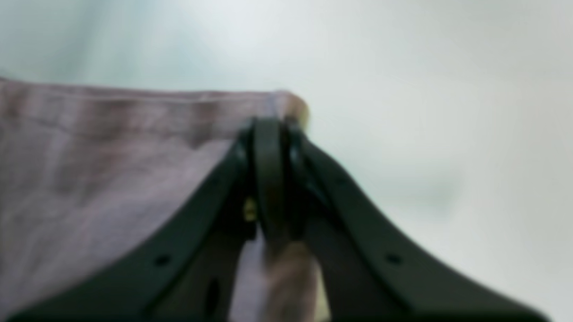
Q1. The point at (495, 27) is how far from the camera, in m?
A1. 0.101m.

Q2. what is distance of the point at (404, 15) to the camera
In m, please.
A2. 0.105m.

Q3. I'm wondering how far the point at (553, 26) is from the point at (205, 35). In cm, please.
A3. 12.4cm.

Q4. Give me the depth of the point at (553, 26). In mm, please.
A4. 99mm.

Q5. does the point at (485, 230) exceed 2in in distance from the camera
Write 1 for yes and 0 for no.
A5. 1

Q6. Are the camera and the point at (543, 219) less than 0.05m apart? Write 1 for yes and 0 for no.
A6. 0

